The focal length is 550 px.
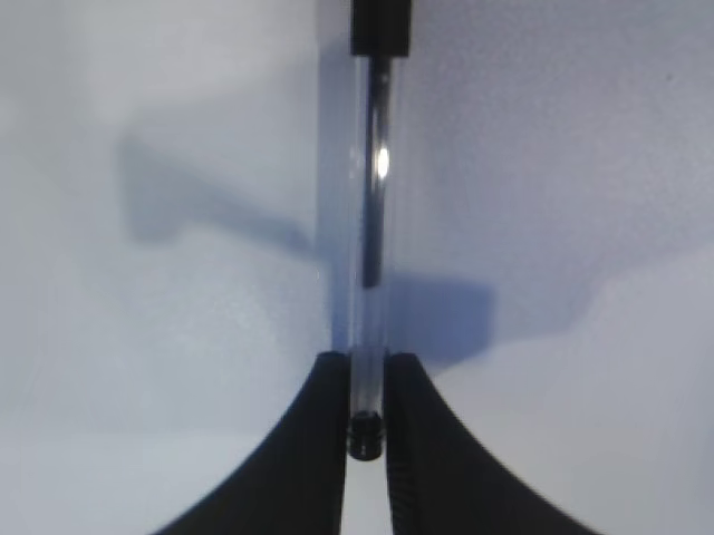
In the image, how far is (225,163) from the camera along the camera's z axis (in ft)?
0.375

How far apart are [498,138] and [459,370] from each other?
0.055 meters

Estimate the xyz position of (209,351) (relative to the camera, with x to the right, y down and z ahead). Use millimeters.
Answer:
(-35, 24, 130)

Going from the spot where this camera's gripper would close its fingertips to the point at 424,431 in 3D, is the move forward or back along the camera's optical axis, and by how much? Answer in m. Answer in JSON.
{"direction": "back", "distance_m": 0.035}

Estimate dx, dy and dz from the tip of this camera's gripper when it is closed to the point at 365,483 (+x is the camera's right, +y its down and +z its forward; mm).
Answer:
(0, 28, 21)

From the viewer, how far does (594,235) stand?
0.119 m

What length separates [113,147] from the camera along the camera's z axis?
114mm

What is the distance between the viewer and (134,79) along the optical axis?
10.9cm

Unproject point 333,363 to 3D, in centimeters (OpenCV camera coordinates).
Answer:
(-0.5, 2.3, 11.1)

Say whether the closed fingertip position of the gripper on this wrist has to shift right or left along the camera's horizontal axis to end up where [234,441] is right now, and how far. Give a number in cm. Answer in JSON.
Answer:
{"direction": "left", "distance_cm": 3.3}

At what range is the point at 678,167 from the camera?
0.114m

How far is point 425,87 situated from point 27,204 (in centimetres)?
8.7

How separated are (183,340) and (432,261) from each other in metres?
0.061

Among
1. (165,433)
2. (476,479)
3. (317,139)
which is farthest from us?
(165,433)

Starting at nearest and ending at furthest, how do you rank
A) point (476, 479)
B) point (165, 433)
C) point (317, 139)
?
point (476, 479) < point (317, 139) < point (165, 433)

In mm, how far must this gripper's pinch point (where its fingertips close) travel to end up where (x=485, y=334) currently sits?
31

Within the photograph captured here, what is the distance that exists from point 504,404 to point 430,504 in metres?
0.072

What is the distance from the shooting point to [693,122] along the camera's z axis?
111 mm

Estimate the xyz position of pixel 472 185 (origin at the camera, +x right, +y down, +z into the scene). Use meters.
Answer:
(0.024, -0.013, 0.115)

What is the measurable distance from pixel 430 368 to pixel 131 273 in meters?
0.072

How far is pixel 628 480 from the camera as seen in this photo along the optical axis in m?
0.141

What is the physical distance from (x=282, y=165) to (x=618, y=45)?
70 millimetres

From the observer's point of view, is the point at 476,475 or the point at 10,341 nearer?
the point at 476,475

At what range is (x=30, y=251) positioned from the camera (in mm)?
122

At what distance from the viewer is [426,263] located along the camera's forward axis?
12.1cm

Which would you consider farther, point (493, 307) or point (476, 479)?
point (493, 307)

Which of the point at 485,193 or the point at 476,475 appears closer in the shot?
the point at 476,475
